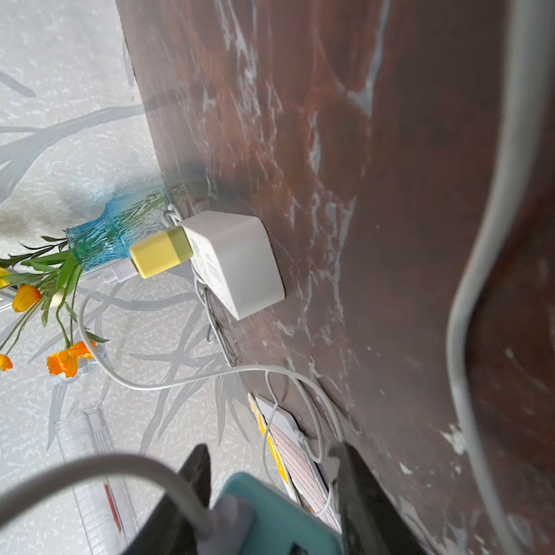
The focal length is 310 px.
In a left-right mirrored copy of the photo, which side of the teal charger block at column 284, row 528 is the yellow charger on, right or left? right
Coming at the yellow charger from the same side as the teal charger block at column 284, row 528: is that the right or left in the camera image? right
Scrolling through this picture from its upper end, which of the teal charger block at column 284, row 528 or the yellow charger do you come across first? the yellow charger
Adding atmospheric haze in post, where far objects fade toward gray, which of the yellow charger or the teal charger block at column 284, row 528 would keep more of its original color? the teal charger block
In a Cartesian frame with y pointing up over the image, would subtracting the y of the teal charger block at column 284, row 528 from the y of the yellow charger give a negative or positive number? positive
